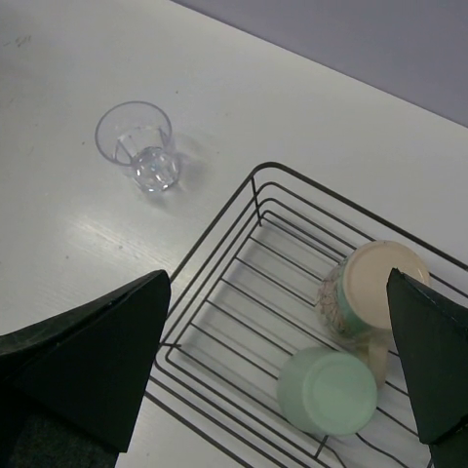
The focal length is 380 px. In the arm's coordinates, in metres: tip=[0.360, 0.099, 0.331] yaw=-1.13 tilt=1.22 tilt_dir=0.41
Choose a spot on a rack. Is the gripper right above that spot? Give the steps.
Rack: at (245, 285)
Where the gripper would land: (271, 338)
Error right in the picture ~ -0.033 m
Error up in the picture ~ 0.063 m
Picture right, in the arm's axes = (cos(yaw), sin(yaw)) = (cos(-1.13), sin(-1.13)) = (0.427, -0.904)
Picture up, in the arm's axes = (-sin(yaw), cos(yaw)) = (0.904, 0.427)
Move = error right * picture right + error up * picture up = -0.033 * (0.427, -0.904) + 0.063 * (0.904, 0.427) = (0.043, 0.057) m
New position = tip + move = (0.360, 0.099) + (0.043, 0.057) = (0.403, 0.156) m
Distance to move = sqrt(0.043**2 + 0.057**2) = 0.071 m
Lined up (within 0.02 m)? 0.071 >= 0.02, so no
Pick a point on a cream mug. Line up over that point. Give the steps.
Cream mug: at (353, 304)
Where the gripper would land: (271, 338)
Error right in the picture ~ 0.064 m
Error up in the picture ~ 0.016 m
Picture right, in the arm's axes = (cos(yaw), sin(yaw)) = (cos(-1.13), sin(-1.13)) = (0.427, -0.904)
Picture up, in the arm's axes = (-sin(yaw), cos(yaw)) = (0.904, 0.427)
Move = error right * picture right + error up * picture up = 0.064 * (0.427, -0.904) + 0.016 * (0.904, 0.427) = (0.042, -0.051) m
New position = tip + move = (0.360, 0.099) + (0.042, -0.051) = (0.402, 0.048) m
Distance to move = sqrt(0.042**2 + (-0.051)**2) = 0.066 m
Lined up to begin with (within 0.02 m)? 0.066 >= 0.02, so no
